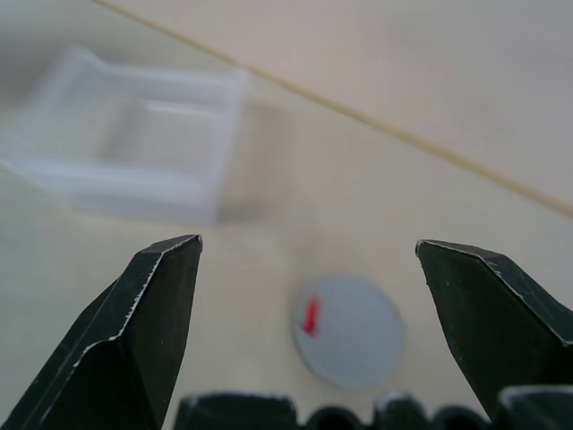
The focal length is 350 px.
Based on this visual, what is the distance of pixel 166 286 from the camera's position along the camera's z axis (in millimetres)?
75

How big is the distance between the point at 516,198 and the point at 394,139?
0.282ft

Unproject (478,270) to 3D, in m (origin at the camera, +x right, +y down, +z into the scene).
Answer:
(0.042, 0.012, 0.075)

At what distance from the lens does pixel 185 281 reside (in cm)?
8.8

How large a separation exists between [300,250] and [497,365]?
0.130 metres

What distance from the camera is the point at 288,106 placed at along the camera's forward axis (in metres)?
0.263

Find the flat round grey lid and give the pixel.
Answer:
[349,331]

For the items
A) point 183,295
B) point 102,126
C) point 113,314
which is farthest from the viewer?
point 102,126

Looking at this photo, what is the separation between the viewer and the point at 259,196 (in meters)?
0.215

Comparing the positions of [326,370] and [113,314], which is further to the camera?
[326,370]

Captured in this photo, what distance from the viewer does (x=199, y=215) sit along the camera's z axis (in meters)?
0.205

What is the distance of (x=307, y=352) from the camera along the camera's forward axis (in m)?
0.164

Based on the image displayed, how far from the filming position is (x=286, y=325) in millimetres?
170

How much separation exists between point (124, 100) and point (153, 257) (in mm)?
225

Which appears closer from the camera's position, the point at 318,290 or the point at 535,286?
the point at 535,286

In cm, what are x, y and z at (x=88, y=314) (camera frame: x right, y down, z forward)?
(-3.4, 1.8, 6.2)

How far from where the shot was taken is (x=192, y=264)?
0.094 metres

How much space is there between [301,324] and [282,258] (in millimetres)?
37
